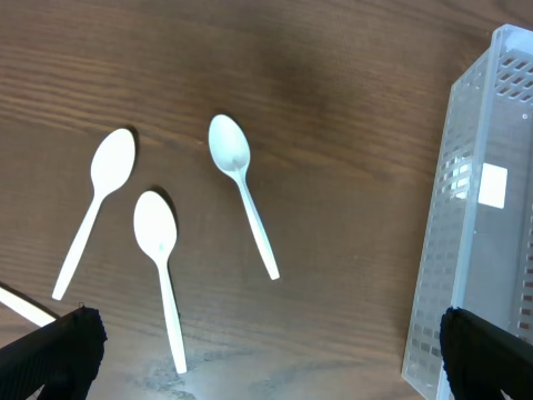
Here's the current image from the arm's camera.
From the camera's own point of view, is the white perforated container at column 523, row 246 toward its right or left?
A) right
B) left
A
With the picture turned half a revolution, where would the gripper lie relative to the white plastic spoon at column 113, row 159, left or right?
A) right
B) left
B
